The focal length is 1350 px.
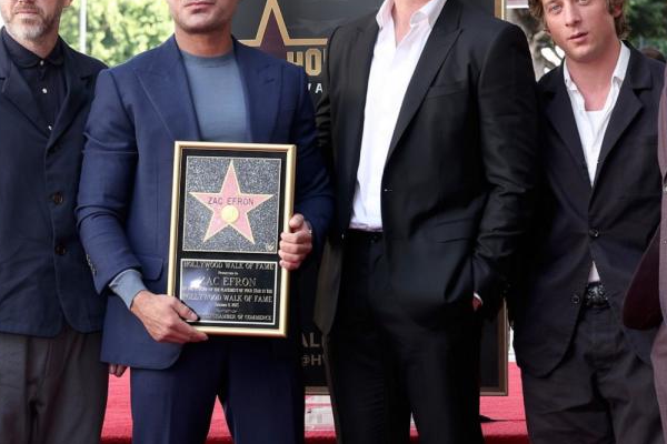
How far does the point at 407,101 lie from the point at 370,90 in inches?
8.2

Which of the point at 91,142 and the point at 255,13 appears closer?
the point at 91,142

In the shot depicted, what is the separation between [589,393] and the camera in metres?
4.74

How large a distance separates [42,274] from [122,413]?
1829 millimetres

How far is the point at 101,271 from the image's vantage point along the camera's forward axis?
14.8 feet

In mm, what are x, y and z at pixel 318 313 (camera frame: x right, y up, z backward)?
(-55, -332, -4894)

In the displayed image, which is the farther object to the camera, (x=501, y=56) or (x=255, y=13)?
(x=255, y=13)

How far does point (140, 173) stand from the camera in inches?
183

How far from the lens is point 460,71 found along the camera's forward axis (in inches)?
183

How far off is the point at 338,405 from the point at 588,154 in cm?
127

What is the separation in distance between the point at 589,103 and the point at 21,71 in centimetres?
203

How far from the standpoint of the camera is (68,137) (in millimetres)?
4731

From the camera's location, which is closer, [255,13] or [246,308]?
[246,308]

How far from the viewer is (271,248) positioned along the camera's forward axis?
4583 mm

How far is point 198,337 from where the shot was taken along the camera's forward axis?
4.49 metres

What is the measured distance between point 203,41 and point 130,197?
0.60m

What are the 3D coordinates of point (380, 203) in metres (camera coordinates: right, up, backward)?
(0.16, 0.06, -4.71)

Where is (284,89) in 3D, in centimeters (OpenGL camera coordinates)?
(-17, 47, -475)

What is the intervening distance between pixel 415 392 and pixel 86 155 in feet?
4.62

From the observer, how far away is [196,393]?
4.63 metres

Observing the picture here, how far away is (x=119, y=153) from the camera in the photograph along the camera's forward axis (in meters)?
4.60
